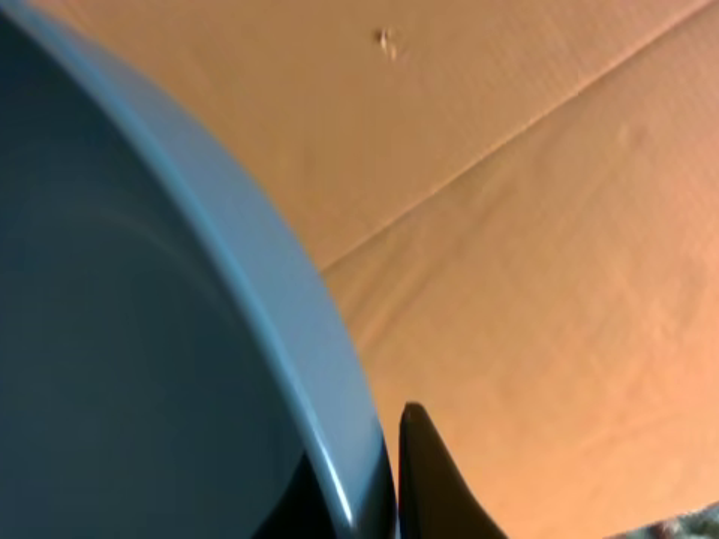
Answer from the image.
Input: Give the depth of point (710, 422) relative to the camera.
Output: 41.3 cm
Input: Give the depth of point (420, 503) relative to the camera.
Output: 6.1 cm
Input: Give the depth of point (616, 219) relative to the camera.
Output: 36.1 cm
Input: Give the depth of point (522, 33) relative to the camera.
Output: 32.6 cm
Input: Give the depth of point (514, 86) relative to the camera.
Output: 34.1 cm
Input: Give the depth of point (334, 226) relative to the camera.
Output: 42.1 cm
